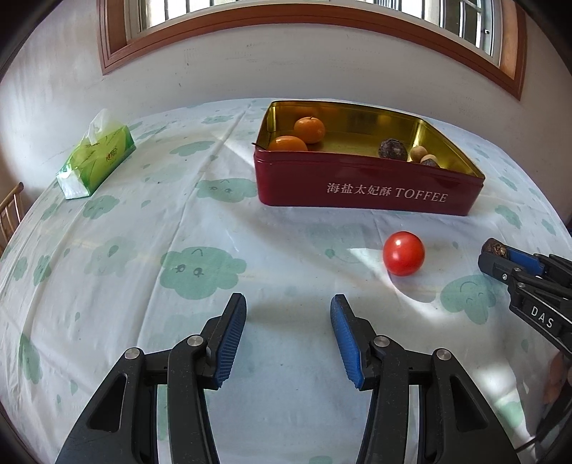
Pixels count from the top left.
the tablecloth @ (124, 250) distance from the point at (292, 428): 19 cm
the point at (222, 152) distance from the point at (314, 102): 15 cm
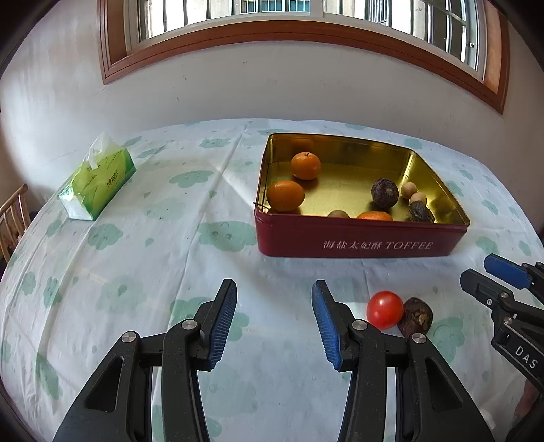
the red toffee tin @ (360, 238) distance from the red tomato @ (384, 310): 6 cm
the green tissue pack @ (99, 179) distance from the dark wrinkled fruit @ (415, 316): 42 cm
